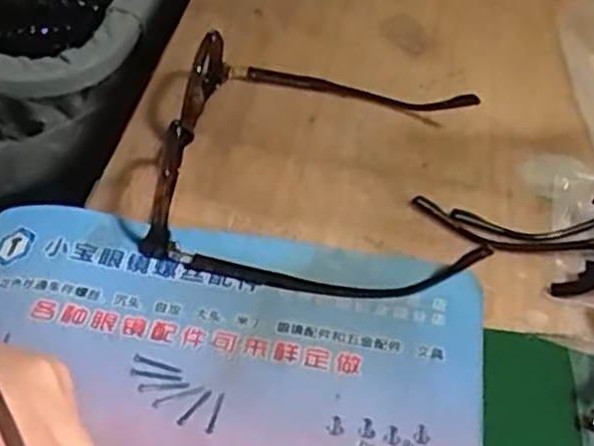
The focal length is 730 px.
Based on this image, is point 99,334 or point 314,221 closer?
point 99,334

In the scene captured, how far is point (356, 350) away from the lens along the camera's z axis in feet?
1.033

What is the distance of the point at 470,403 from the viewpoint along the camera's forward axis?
11.97 inches

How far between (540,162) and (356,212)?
0.113m

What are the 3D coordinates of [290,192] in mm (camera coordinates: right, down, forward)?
(-4, -16, 376)

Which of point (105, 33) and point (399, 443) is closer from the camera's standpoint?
point (399, 443)

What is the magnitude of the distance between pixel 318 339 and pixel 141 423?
0.082m

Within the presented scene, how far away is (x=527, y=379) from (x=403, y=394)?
2.21 inches

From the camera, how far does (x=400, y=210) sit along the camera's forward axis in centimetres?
37.5

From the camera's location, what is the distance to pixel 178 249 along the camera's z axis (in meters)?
0.335

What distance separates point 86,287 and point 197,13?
22.7 cm

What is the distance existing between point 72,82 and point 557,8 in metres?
0.381

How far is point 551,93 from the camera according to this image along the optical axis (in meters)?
0.438

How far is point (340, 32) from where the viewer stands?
466 millimetres

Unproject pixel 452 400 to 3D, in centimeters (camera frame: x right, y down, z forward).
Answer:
(6.4, 7.4, 30.3)

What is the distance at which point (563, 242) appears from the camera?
0.364 meters

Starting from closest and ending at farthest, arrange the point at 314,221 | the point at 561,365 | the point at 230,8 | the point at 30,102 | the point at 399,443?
1. the point at 399,443
2. the point at 561,365
3. the point at 314,221
4. the point at 230,8
5. the point at 30,102

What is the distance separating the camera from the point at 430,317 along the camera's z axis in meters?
0.328

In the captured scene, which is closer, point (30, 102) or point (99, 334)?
point (99, 334)

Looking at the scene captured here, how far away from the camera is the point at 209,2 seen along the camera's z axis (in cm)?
47.7

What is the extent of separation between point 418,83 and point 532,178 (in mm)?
91

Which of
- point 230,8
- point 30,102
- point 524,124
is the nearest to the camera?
point 524,124

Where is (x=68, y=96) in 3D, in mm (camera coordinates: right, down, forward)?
(-197, -109, 626)
